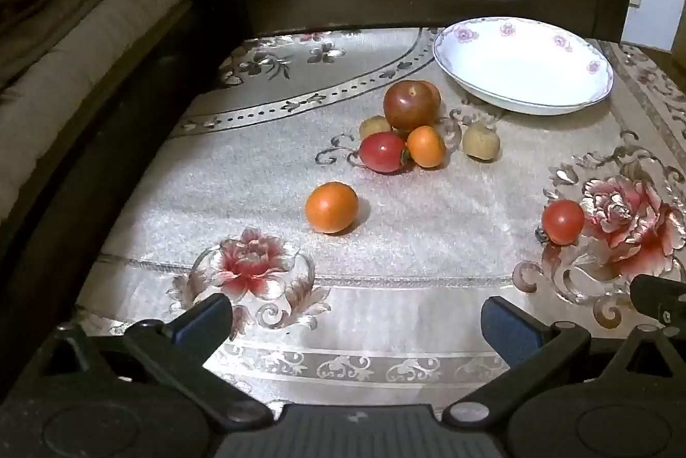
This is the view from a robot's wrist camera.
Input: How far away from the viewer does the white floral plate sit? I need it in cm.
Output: 34.5
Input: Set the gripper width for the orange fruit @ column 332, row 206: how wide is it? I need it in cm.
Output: 3.2
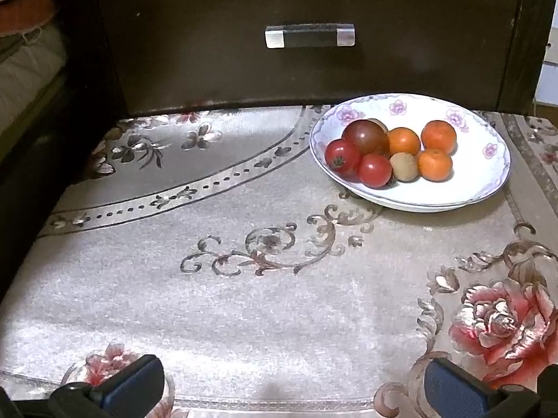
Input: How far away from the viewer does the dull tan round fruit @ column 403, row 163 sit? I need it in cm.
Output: 32.2
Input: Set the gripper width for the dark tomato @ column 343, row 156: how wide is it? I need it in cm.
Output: 2.9
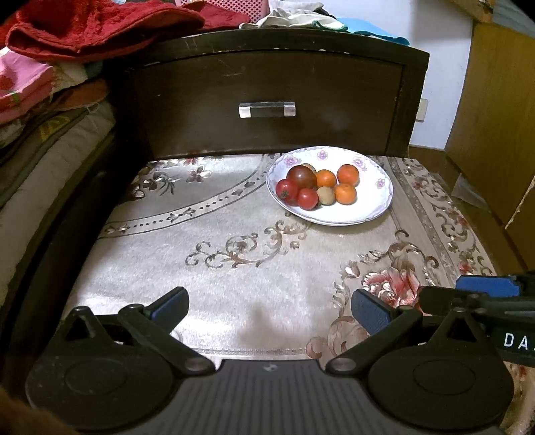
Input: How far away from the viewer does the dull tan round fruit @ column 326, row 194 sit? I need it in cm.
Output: 32.4
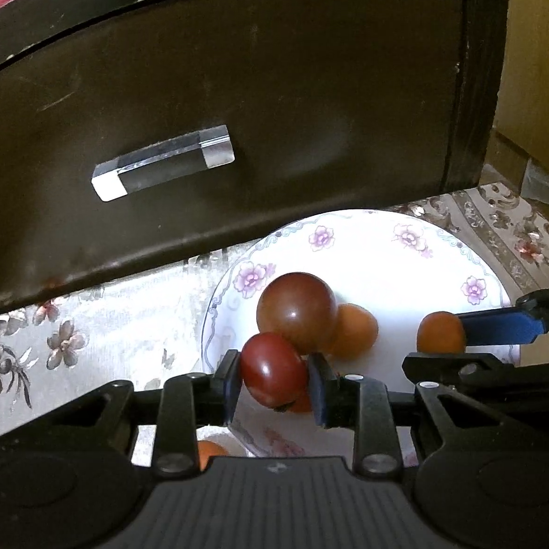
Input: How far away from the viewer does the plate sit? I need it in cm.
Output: 22.8
